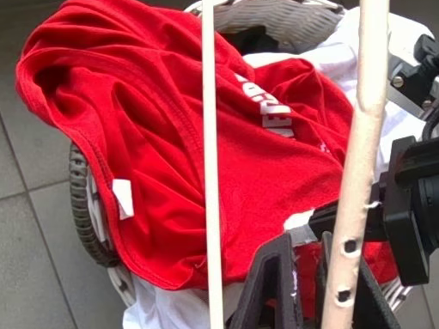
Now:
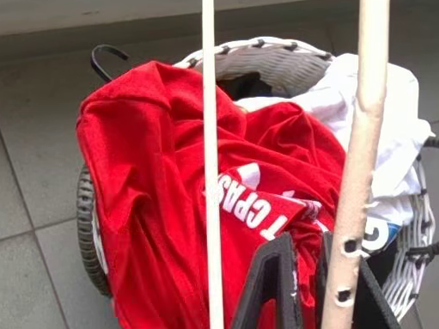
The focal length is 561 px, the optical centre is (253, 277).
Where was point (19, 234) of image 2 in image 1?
[12, 195]
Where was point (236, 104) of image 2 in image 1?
[243, 59]
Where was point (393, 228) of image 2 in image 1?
hidden
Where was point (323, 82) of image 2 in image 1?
[334, 38]
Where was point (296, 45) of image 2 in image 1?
out of view
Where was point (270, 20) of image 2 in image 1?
out of view
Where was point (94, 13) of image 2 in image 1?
out of view
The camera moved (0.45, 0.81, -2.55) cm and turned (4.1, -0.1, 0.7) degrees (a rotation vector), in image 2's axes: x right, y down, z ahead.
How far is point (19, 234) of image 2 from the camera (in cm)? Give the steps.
In image 1: (12, 195)
Lens distortion: small
Corrected for the turn = (12, 195) rotated by (-4.1, 0.1, -0.7) degrees = (14, 239)
Disparity in x = 14 - 19 = -5 px, too small to triangulate
Estimated depth ~ 77.6 cm
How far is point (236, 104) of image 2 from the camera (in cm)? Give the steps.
In image 1: (243, 59)
Lens distortion: small
Corrected for the turn = (243, 59) rotated by (-4.1, 0.1, -0.7) degrees = (242, 104)
Disparity in x = 242 - 236 = 6 px, too small to triangulate
Estimated depth ~ 55.6 cm
